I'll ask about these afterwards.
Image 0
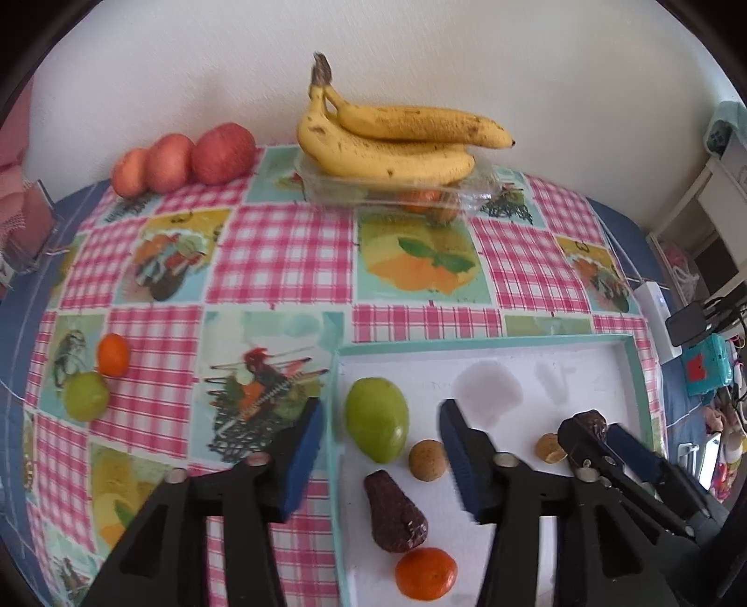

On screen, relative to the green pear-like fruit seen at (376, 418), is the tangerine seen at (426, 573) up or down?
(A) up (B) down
B

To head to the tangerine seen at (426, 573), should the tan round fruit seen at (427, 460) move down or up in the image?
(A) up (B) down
B

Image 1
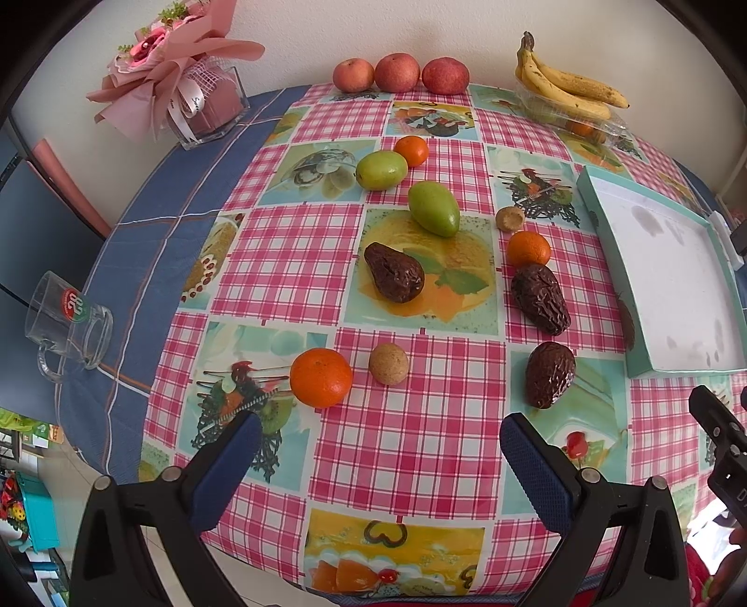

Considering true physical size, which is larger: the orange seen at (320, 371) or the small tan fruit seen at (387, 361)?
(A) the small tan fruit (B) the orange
B

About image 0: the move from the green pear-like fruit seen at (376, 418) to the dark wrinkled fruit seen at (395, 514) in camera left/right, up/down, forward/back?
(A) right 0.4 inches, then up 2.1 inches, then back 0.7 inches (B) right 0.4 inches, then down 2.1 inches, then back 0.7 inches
B

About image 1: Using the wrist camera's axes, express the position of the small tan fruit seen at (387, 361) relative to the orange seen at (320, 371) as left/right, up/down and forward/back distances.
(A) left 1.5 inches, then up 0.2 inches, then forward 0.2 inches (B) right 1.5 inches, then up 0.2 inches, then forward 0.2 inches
B

